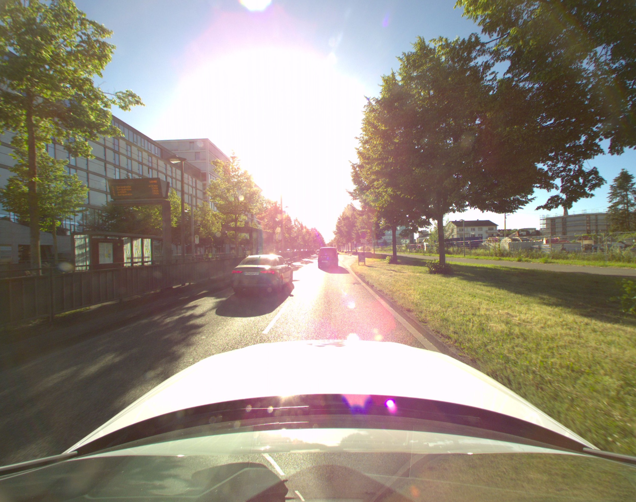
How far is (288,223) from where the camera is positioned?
109 ft

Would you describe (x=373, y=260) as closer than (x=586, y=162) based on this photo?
No

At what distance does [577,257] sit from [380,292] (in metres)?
17.9

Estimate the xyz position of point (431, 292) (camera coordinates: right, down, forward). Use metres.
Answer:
(3.26, 1.25, 7.12)

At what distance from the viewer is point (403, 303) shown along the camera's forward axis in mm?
5914

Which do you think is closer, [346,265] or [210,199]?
[210,199]

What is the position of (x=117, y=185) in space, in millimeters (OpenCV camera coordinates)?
(-6461, -1986, 7520)

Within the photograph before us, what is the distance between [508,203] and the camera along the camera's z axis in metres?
12.9

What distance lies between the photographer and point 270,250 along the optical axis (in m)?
20.5

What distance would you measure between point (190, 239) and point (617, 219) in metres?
105

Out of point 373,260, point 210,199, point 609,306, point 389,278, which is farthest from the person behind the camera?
point 373,260

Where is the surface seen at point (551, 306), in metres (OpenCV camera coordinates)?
(5.25, 1.27, 5.44)

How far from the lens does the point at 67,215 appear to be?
1528 cm

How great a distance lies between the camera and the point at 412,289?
7865mm

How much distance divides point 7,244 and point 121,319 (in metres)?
45.2

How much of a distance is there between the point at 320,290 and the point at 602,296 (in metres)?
7.62

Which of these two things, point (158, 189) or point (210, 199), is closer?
point (158, 189)

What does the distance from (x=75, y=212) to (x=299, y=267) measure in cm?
1513

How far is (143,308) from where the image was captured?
5795 millimetres

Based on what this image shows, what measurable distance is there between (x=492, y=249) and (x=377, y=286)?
23.0 meters

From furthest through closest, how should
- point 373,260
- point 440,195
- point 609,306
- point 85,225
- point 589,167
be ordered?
point 85,225 → point 373,260 → point 440,195 → point 589,167 → point 609,306

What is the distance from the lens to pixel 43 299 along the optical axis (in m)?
4.17

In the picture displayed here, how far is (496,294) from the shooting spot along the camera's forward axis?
6.76m
